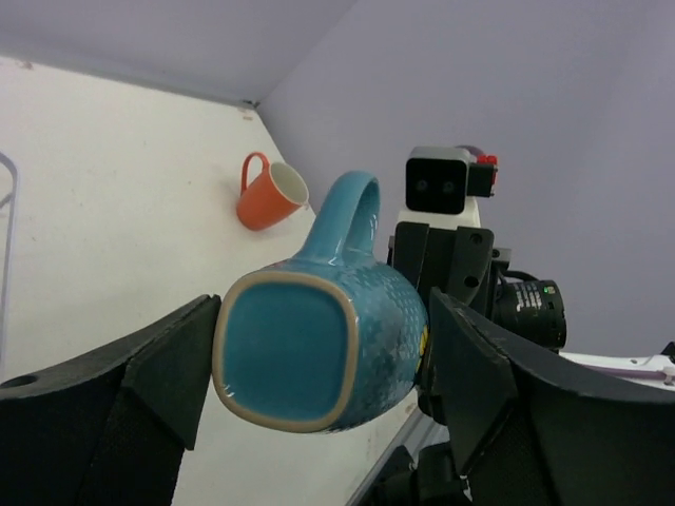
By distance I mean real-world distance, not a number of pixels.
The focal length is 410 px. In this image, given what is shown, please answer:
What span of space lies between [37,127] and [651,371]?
0.706 meters

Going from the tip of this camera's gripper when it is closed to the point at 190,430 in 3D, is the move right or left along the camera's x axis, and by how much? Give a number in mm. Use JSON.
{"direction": "left", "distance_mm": 37}

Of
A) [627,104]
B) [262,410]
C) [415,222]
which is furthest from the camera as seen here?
[627,104]

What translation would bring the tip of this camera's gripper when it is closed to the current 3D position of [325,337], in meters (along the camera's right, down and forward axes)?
(0.002, 0.001, -0.022)

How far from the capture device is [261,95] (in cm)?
92.5

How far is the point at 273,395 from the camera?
0.423ft

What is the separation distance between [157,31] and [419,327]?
2.195 feet

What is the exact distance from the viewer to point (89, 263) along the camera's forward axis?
44.6cm

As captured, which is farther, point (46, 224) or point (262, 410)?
point (46, 224)

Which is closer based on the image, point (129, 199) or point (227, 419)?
point (227, 419)

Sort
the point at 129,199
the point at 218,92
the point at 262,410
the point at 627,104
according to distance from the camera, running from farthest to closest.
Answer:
the point at 218,92, the point at 627,104, the point at 129,199, the point at 262,410

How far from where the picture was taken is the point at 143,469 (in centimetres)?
9.3

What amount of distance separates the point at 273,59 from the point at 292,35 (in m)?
0.065

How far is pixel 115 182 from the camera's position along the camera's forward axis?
526 mm

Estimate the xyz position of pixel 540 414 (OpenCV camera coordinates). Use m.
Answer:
(0.032, 0.026, 0.066)

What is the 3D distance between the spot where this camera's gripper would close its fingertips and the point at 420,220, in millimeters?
160

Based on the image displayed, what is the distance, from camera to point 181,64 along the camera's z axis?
715 millimetres

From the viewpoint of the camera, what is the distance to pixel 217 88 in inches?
32.26

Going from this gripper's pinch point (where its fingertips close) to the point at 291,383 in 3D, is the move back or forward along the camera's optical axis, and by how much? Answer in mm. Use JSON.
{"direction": "back", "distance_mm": 20}

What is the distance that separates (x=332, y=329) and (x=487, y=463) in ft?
0.181

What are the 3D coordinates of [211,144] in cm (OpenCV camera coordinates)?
(-23.3, -19.5, 71.9)

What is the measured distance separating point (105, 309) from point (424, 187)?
360 mm

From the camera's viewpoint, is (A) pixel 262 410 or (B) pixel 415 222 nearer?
(A) pixel 262 410

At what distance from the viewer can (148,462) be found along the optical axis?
95 millimetres

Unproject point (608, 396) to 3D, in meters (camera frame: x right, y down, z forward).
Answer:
(0.036, 0.019, 0.055)

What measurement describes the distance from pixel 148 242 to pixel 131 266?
1.75 inches

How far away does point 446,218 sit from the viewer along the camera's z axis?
286 mm
